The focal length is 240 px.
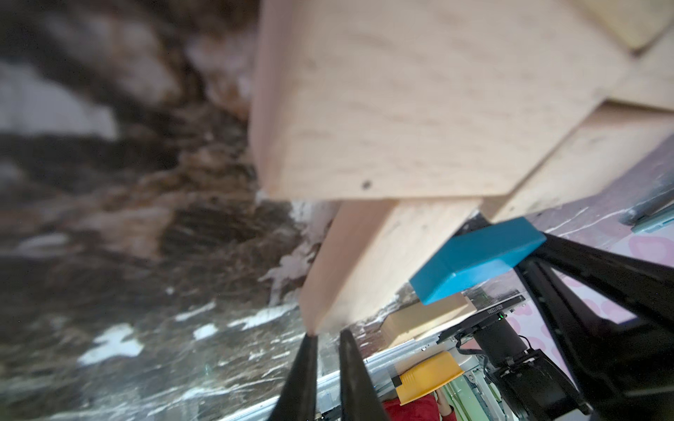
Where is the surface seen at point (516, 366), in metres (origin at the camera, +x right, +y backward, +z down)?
(0.295, -0.370, 0.230)

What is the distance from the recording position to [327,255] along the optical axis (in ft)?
0.224

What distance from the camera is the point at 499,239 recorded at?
104mm

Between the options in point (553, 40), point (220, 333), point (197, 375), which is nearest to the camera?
point (553, 40)

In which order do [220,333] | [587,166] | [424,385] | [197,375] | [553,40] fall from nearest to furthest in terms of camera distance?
[553,40] < [587,166] < [220,333] < [197,375] < [424,385]

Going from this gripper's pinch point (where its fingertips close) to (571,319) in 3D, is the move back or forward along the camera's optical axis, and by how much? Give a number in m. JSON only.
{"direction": "forward", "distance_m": 0.020}

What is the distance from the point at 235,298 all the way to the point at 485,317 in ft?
1.535

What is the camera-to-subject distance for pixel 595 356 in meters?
0.109

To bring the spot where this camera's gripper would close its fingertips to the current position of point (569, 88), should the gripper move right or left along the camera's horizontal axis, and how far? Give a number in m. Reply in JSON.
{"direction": "right", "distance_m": 0.038}

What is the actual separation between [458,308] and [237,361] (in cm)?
15.1

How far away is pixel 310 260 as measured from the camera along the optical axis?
74 millimetres

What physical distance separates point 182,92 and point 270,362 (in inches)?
5.76

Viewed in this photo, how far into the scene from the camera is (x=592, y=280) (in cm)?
11.3

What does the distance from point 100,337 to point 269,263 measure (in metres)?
0.048

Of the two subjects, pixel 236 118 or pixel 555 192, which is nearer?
pixel 236 118

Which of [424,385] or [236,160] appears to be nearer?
[236,160]

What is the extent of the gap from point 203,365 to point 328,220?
91 mm

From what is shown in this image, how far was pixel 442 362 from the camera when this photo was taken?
708 mm

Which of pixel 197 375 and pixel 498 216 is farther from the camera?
pixel 197 375

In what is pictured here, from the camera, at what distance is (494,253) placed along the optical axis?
0.324ft

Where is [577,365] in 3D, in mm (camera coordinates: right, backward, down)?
(122, -115, 71)

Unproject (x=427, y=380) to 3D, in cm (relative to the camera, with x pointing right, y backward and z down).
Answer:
(28.5, -68.5, 46.1)

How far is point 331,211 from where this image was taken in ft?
0.199

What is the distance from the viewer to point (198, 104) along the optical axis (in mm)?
34

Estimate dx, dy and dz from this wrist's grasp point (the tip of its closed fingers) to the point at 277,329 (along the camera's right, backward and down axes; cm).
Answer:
(-2.3, -1.0, -0.1)

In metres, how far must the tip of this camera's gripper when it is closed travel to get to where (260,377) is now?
0.092

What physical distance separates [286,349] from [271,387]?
92mm
